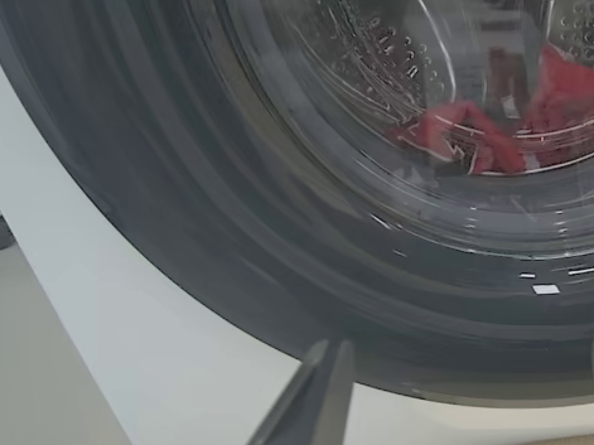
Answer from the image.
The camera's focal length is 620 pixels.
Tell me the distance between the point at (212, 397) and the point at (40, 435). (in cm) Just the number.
36.3
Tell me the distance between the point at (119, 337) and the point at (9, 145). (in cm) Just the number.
11.7
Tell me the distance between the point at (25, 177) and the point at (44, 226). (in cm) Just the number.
2.5
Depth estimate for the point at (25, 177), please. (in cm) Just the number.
31.6
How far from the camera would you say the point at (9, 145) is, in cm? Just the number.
31.0
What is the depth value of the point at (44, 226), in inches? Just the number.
12.9
